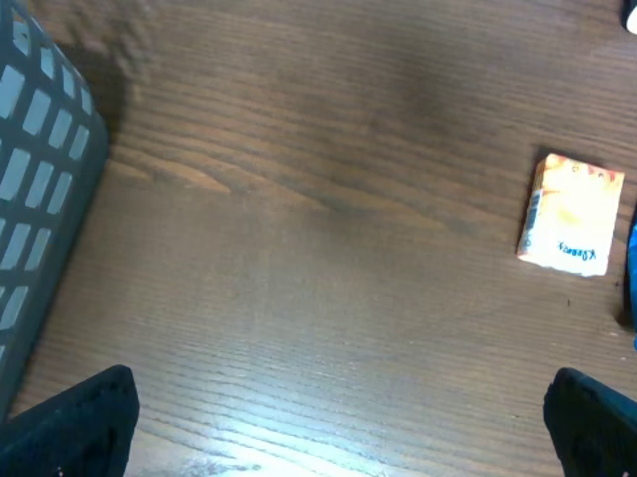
How far apart are point column 203, row 345 and point column 161, row 321 in real space, point to point?
=> 0.04 meters
Compute the depth of point column 307, row 21 in camera coordinates.
=> 0.35 meters
Find out if point column 203, row 345 is farther than 0.25 meters from the camera
Yes or no?
=> yes
How far back from the lens is point column 559, row 266?
=> 0.29 meters
Need to know the nearer one: point column 85, row 192 or point column 69, row 403.
=> point column 69, row 403
